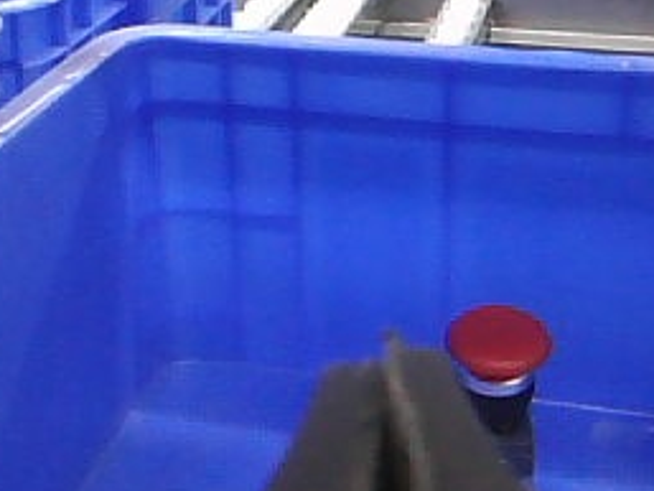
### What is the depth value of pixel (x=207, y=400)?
559 mm

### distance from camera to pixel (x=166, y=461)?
527 mm

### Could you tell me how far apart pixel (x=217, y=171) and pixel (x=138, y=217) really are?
39 mm

